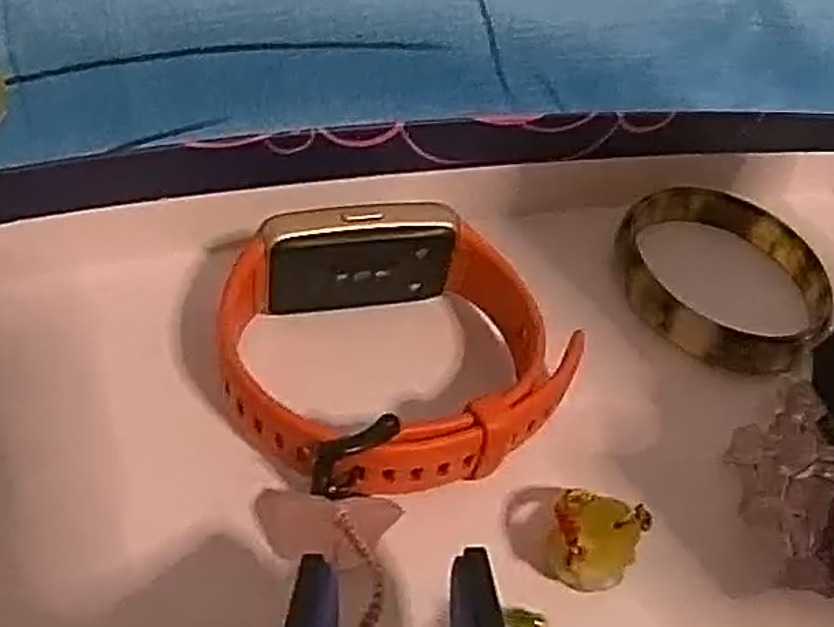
the orange watch width estimate ... 3 in.
depth of the orange watch ... 7 in.
